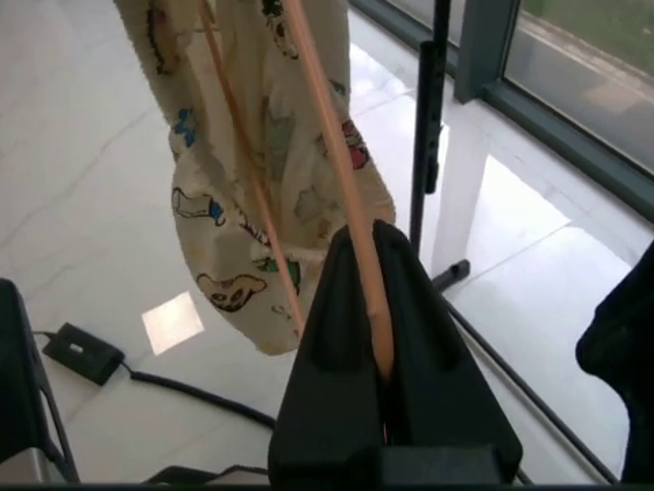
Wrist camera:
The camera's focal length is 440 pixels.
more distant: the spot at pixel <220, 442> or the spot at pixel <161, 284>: the spot at pixel <161, 284>
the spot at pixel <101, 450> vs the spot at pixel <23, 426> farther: the spot at pixel <101, 450>
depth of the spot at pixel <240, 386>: 989 mm
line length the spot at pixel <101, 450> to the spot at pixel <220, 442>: 263 mm
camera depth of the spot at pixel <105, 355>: 1049 mm
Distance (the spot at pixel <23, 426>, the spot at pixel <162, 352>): 729 mm
